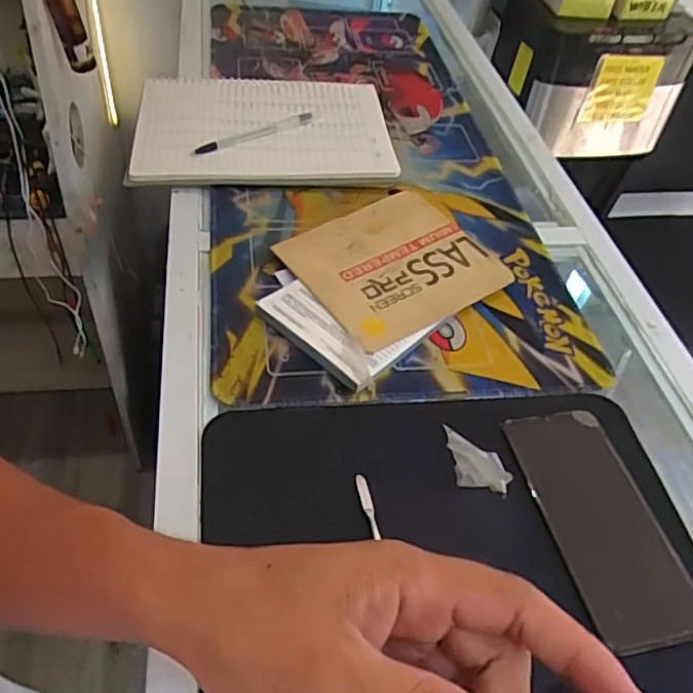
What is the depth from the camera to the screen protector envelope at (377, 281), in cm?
51.2
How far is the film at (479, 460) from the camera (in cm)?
38.0
